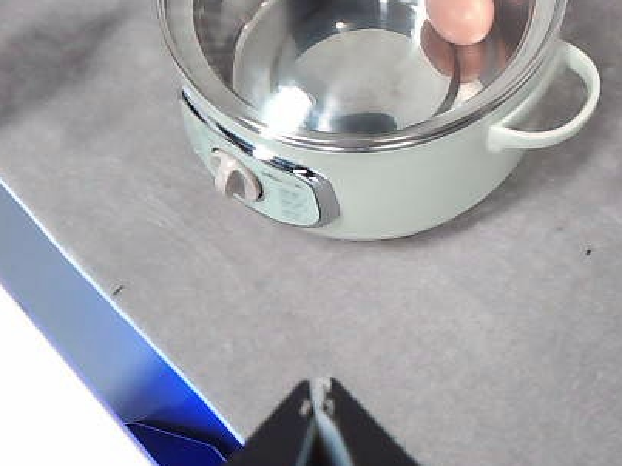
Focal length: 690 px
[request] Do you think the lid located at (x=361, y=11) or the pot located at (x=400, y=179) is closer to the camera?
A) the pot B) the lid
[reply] A
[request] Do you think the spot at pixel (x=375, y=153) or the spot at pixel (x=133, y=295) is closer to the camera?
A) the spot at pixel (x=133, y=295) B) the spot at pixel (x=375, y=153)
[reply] B
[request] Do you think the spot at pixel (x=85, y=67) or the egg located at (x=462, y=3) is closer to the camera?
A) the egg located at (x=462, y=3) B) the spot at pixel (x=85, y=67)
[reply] A
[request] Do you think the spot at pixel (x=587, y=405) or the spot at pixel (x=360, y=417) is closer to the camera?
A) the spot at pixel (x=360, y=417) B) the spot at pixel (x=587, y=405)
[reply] A
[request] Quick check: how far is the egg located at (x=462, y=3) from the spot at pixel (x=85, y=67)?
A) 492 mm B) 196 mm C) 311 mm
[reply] C
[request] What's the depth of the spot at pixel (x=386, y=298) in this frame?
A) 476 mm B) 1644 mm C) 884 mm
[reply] A
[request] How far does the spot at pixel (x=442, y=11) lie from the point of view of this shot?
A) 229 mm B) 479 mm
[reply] B
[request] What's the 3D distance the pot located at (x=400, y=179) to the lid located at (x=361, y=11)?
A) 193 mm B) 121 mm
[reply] A
